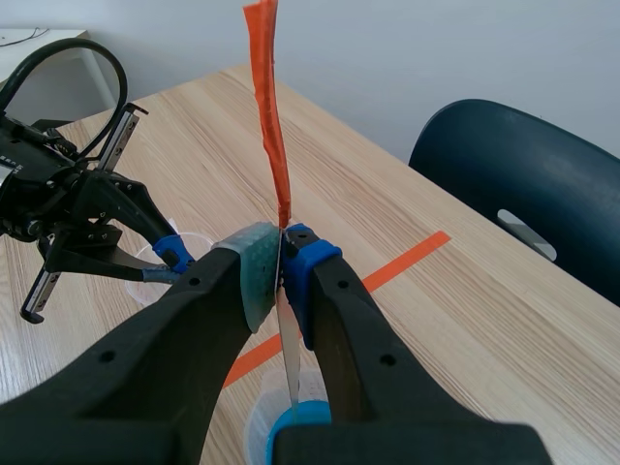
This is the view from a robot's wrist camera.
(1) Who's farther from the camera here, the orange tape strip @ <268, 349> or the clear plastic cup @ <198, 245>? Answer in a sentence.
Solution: Of the orange tape strip @ <268, 349> and the clear plastic cup @ <198, 245>, the more remote from the camera is the clear plastic cup.
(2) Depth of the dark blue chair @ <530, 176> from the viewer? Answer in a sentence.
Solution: The camera sees the dark blue chair @ <530, 176> at a depth of 21in.
